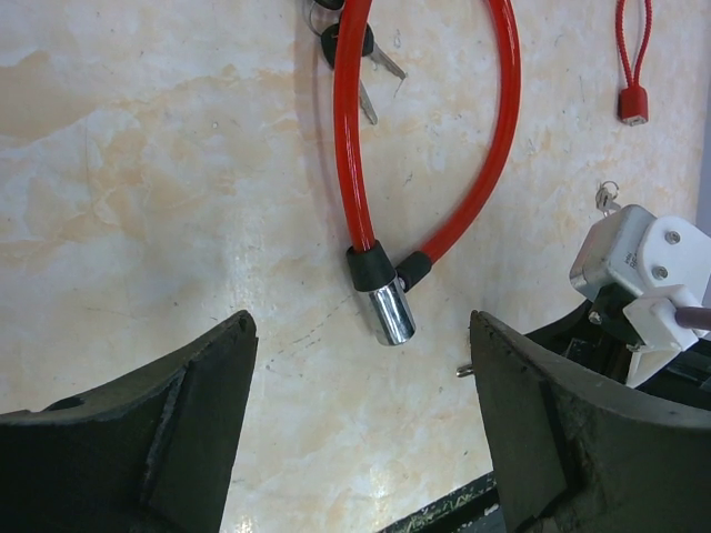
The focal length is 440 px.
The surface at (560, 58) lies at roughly 0.365 m from the camera.
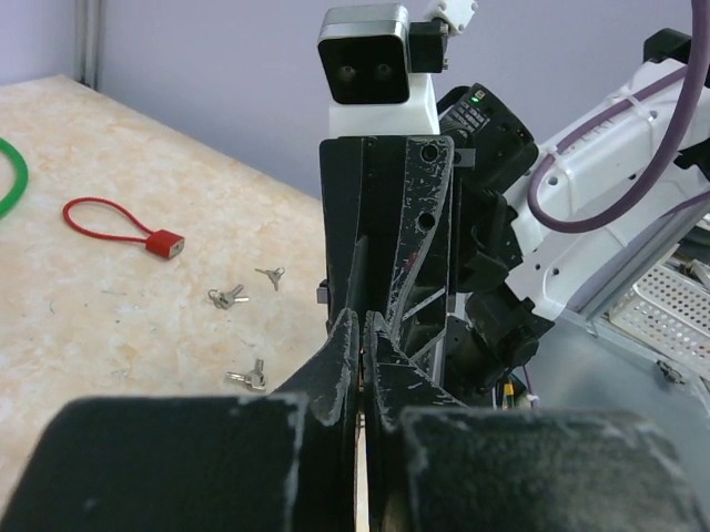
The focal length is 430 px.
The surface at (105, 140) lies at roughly 0.646 m from the camera.
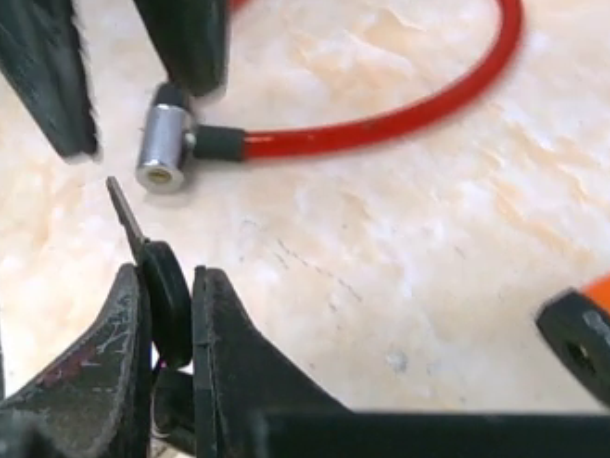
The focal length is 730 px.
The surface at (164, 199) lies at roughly 0.364 m from the camera.
